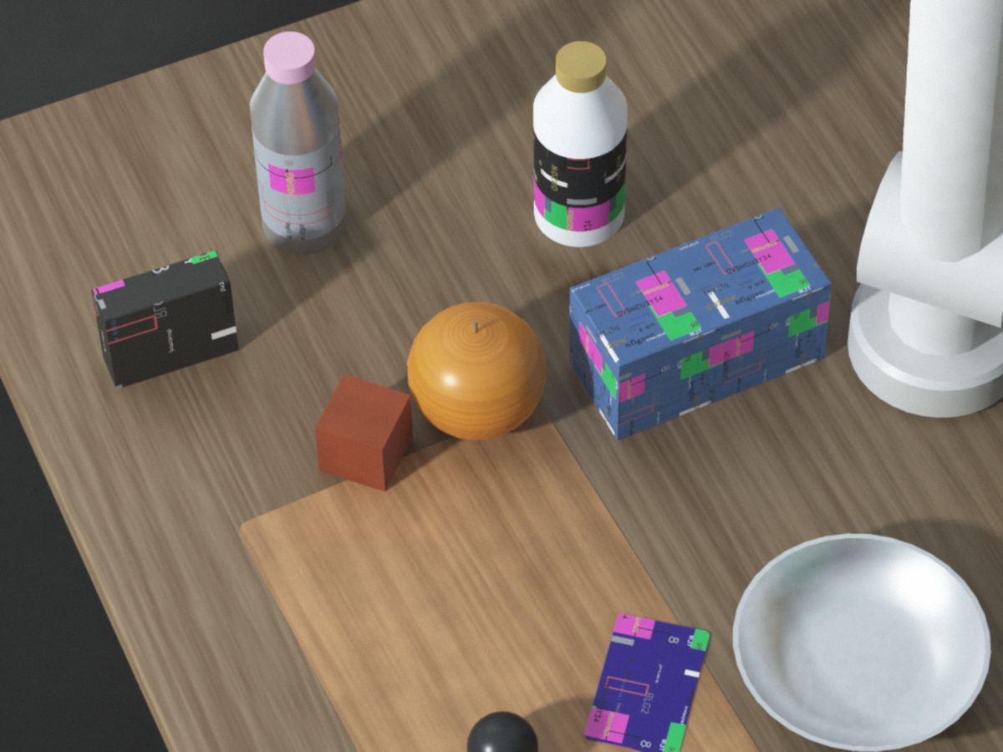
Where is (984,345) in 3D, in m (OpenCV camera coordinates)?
(0.287, -0.018, 2.055)

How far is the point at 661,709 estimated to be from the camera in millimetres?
1946

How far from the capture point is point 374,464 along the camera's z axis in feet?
6.629

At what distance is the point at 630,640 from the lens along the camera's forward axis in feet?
6.475

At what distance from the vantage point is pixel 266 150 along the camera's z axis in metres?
2.077

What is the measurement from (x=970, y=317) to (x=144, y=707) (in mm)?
923

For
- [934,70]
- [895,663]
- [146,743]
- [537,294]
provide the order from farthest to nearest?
[146,743]
[537,294]
[895,663]
[934,70]

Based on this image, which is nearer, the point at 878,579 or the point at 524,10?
the point at 878,579

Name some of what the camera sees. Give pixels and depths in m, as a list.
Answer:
- box (165, 319): 2.052 m

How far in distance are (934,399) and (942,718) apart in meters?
0.220

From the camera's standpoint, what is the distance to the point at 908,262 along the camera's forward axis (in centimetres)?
198.3

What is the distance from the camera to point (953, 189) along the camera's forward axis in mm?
1904

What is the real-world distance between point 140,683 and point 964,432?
51.0cm

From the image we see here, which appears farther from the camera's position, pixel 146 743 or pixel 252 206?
pixel 146 743

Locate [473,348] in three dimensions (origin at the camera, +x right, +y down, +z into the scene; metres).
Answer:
(-0.016, -0.016, 2.008)

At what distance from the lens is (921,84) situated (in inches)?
72.17

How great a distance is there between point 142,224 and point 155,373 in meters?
0.121

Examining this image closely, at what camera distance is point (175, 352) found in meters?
2.080
